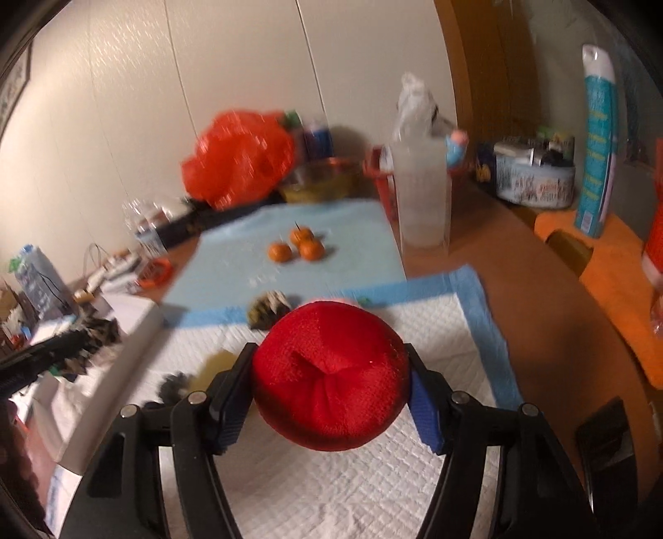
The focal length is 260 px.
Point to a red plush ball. 332,375
